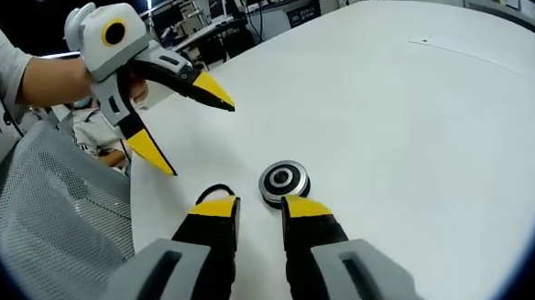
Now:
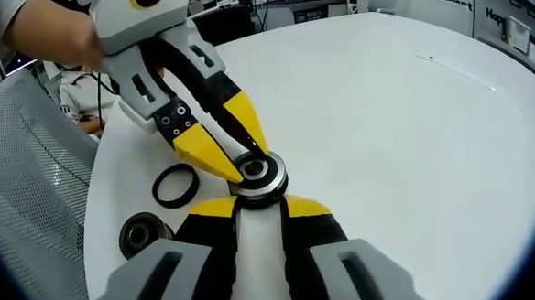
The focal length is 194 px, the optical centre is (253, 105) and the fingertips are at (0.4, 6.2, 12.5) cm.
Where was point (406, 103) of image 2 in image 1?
[405, 94]
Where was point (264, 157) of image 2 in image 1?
[288, 166]
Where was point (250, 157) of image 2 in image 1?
[277, 168]
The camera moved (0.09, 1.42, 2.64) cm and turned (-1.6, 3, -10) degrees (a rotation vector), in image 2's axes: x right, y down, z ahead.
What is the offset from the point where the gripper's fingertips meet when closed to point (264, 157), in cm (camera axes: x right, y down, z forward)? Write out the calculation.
Match in image 1: (288, 166)
Lens distortion: small
Corrected for the turn = (288, 166) rotated by (1.6, -3, 10) degrees = (267, 164)
Disparity in y = 164 - 157 = 7 px, too small to triangulate
Depth by eye: about 13.2 cm
Right of the camera = (x - centre x) * depth / focal length = (264 - 253) * 13.2 / 194 = 0.7 cm
Down from the camera = (y - centre y) * depth / focal length = (157 - 105) * 13.2 / 194 = 3.5 cm
From the fingertips = (right, down, depth) - fingertips = (0.7, 3.5, 13.2) - (0.4, 6.2, 12.5) = (0.3, -2.7, 0.7) cm
Between the fingers? no
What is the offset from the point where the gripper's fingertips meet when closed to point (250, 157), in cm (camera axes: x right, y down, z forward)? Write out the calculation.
Match in image 1: (277, 168)
Lens distortion: small
Corrected for the turn = (277, 168) rotated by (1.6, -3, 10) degrees = (256, 164)
Disparity in y = 164 - 157 = 7 px, too small to triangulate
Depth by eye: about 13.6 cm
Right of the camera = (x - centre x) * depth / focal length = (250 - 253) * 13.6 / 194 = -0.2 cm
Down from the camera = (y - centre y) * depth / focal length = (157 - 105) * 13.6 / 194 = 3.6 cm
From the fingertips = (right, down, depth) - fingertips = (-0.2, 3.6, 13.6) - (0.4, 6.2, 12.5) = (-0.6, -2.6, 1.1) cm
Between the fingers? no
